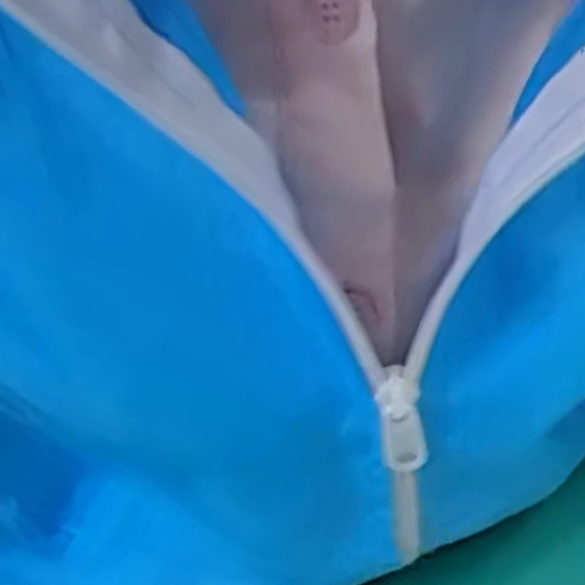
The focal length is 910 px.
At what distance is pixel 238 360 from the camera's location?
0.242 meters

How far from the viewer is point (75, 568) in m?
0.337

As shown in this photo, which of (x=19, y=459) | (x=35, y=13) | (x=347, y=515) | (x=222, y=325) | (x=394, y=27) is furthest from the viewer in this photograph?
(x=19, y=459)

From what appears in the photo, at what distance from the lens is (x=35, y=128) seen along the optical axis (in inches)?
8.38

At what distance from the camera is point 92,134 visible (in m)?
0.213

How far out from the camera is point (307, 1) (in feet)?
0.699

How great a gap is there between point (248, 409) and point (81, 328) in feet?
0.164

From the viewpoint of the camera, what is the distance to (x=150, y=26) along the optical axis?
17.7cm

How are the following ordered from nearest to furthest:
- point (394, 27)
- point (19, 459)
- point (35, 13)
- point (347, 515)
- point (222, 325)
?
point (35, 13)
point (394, 27)
point (222, 325)
point (347, 515)
point (19, 459)

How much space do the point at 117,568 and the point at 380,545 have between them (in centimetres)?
10.7

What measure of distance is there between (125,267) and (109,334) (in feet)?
0.080

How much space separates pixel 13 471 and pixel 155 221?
14.1 cm

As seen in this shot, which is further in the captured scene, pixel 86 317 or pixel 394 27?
pixel 86 317

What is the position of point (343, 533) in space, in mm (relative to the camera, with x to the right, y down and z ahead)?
(16, 75, 277)

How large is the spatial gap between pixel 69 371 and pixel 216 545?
8.5cm

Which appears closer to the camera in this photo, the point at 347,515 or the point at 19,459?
the point at 347,515

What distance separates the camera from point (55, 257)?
0.766ft

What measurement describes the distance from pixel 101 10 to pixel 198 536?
0.190 metres

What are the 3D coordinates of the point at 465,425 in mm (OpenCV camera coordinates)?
(46, 35, 237)

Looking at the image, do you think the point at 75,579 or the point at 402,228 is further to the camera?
the point at 75,579

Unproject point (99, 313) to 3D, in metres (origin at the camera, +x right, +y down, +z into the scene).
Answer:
(-0.051, 0.006, 0.243)

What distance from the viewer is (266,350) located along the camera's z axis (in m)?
0.237

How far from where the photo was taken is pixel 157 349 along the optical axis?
0.247 meters
